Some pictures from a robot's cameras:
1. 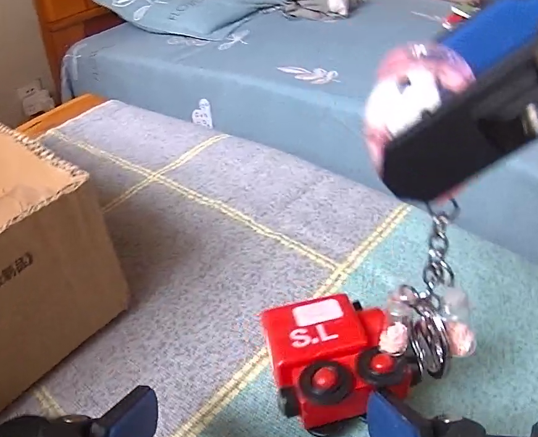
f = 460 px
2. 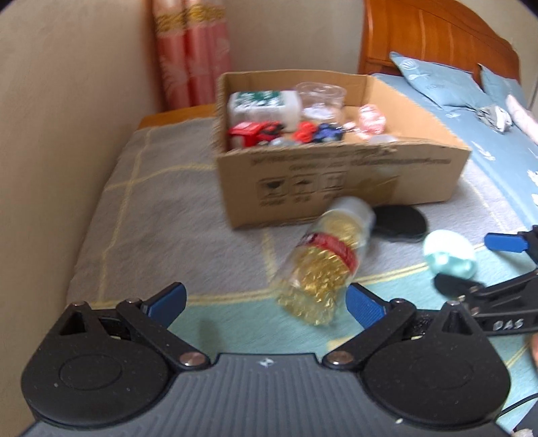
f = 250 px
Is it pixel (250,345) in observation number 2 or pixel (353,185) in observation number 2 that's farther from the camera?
pixel (353,185) in observation number 2
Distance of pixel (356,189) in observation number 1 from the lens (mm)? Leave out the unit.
294
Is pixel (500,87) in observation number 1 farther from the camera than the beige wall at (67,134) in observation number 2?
No.
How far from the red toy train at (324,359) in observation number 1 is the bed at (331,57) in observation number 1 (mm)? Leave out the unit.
790
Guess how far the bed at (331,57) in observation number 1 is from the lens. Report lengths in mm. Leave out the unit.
842
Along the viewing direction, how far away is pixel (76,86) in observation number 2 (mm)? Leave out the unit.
199
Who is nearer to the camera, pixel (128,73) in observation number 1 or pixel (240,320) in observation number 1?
pixel (240,320) in observation number 1
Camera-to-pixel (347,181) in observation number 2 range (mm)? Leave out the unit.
194
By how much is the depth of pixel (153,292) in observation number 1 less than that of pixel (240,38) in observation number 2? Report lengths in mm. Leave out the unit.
752
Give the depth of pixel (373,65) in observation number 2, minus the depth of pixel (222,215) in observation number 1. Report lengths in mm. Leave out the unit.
730
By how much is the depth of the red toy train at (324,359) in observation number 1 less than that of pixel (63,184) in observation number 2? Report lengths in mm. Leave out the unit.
47
